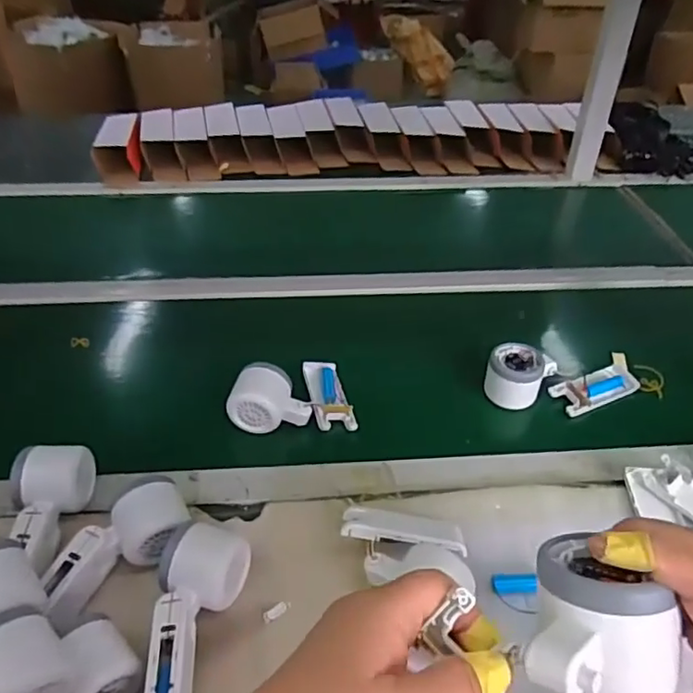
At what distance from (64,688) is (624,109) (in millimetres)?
1384

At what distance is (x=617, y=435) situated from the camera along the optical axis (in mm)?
838

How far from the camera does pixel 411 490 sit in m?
0.550

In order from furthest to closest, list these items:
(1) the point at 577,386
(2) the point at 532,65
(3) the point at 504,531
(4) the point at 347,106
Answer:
(2) the point at 532,65, (4) the point at 347,106, (1) the point at 577,386, (3) the point at 504,531

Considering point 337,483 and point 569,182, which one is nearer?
point 337,483

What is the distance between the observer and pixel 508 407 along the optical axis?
0.640 meters

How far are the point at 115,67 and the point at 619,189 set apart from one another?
6.108 feet

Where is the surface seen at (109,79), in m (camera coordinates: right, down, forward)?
(-0.863, -0.974, 2.133)

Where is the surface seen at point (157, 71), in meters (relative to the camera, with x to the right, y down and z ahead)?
(-0.715, -1.040, 2.215)

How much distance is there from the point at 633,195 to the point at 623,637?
987 mm

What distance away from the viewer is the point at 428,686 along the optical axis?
0.216 m

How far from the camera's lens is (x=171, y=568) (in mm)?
443

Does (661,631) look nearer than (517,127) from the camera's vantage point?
Yes

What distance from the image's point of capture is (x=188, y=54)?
7.363 feet

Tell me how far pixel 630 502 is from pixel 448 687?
383 millimetres

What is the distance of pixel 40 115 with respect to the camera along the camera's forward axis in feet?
6.730

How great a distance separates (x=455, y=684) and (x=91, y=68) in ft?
7.791

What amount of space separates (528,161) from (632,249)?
0.251 metres

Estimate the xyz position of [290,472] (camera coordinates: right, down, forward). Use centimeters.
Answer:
(-5.4, 12.1, 56.2)

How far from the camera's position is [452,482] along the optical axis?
56.4cm

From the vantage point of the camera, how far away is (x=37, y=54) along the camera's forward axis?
2.014m

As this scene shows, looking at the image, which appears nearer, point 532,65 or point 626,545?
point 626,545

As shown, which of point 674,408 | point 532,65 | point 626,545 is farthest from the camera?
point 532,65
